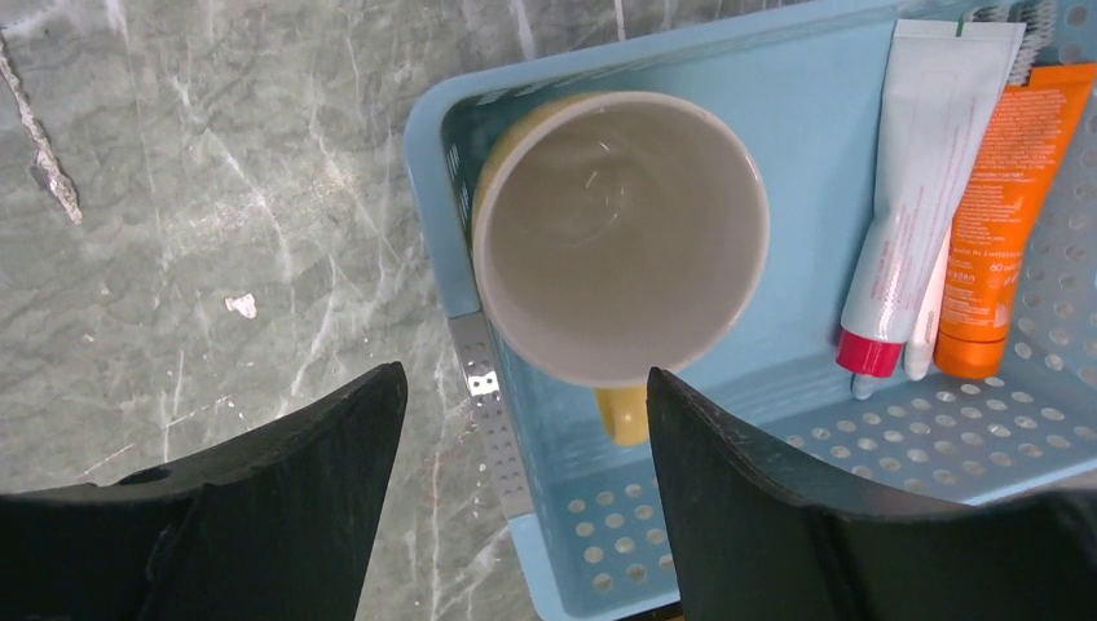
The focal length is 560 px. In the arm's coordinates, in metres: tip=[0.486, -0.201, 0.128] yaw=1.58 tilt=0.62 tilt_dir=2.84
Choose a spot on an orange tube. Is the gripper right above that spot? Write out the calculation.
Orange tube: at (1038, 113)
Spot straight below the gripper: (519, 369)
Offset right in the picture ≈ 0.243 m
Offset up in the picture ≈ 0.075 m
Picture right, in the arm's axes = (cos(yaw), sin(yaw)) = (cos(1.58), sin(1.58)) = (-0.009, 1.000)
Picture up, in the arm's axes = (-sin(yaw), cos(yaw)) = (-1.000, -0.009)
Move = offset right · picture right + offset up · picture up = 0.243 · (-0.009, 1.000) + 0.075 · (-1.000, -0.009) = (-0.077, 0.242) m
Goal = tip + move = (0.486, -0.201) + (-0.077, 0.242) = (0.409, 0.041) m
Distance to move = √((-0.077)² + 0.242²) = 0.254 m
Lined up (within 0.02 m)? 0.254 ≥ 0.02, so no
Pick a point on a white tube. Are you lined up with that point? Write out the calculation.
White tube: at (950, 61)
Spot straight below the gripper: (519, 369)
Offset right in the picture ≈ 0.202 m
Offset up in the picture ≈ 0.096 m
Picture right, in the arm's axes = (cos(yaw), sin(yaw)) = (cos(1.58), sin(1.58)) = (-0.009, 1.000)
Picture up, in the arm's axes = (-sin(yaw), cos(yaw)) = (-1.000, -0.009)
Move = offset right · picture right + offset up · picture up = 0.202 · (-0.009, 1.000) + 0.096 · (-1.000, -0.009) = (-0.098, 0.201) m
Goal = tip + move = (0.486, -0.201) + (-0.098, 0.201) = (0.388, 0.000) m
Distance to move = √((-0.098)² + 0.201²) = 0.224 m
Lined up (within 0.02 m)? 0.224 ≥ 0.02, so no
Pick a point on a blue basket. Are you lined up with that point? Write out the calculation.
Blue basket: at (957, 440)
Spot straight below the gripper: (519, 369)
Offset right in the picture ≈ 0.224 m
Offset up in the picture ≈ -0.077 m
Picture right, in the arm's axes = (cos(yaw), sin(yaw)) = (cos(1.58), sin(1.58)) = (-0.009, 1.000)
Picture up, in the arm's axes = (-sin(yaw), cos(yaw)) = (-1.000, -0.009)
Move = offset right · picture right + offset up · picture up = 0.224 · (-0.009, 1.000) + (-0.077) · (-1.000, -0.009) = (0.075, 0.225) m
Goal = tip + move = (0.486, -0.201) + (0.075, 0.225) = (0.561, 0.024) m
Distance to move = √(0.075² + 0.225²) = 0.237 m
Lined up (within 0.02 m)? 0.237 ≥ 0.02, so no
